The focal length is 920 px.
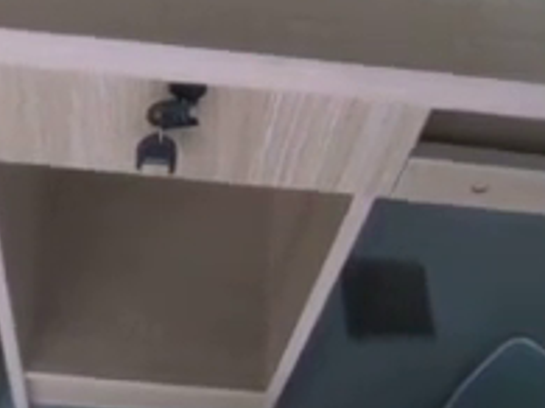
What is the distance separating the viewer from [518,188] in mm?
600

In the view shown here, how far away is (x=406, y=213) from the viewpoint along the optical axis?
1.259 metres

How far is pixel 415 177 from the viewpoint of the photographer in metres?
0.593

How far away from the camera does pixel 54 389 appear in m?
1.003

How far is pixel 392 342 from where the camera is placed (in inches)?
45.92

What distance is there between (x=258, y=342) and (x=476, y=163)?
50.1 centimetres

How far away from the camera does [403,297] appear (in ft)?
3.908

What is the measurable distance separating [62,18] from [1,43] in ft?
0.112

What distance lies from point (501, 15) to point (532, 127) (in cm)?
8.1

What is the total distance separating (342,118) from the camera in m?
0.533

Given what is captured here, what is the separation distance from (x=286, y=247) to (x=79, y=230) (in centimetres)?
26.8

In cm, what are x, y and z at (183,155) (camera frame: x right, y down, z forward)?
(-5.6, -2.9, 56.3)

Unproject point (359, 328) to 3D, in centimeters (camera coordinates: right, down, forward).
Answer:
(10.3, 15.3, 116.2)

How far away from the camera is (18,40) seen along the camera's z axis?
46.2cm

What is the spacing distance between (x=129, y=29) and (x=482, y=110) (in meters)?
0.192

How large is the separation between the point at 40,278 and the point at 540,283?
0.640 meters

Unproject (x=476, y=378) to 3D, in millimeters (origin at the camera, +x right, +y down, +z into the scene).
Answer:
(242, 211, 1157)

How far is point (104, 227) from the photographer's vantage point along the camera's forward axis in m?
1.071
